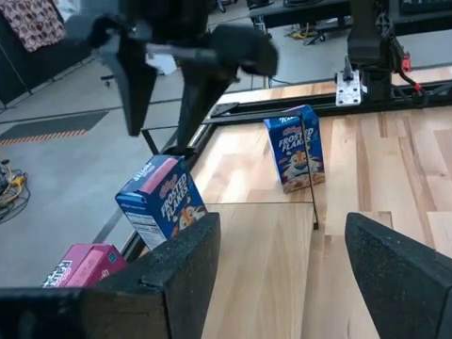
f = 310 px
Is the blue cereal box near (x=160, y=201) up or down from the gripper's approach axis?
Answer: Down
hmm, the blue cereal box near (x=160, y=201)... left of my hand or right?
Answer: Left
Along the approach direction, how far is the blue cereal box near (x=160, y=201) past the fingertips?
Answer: 185 mm
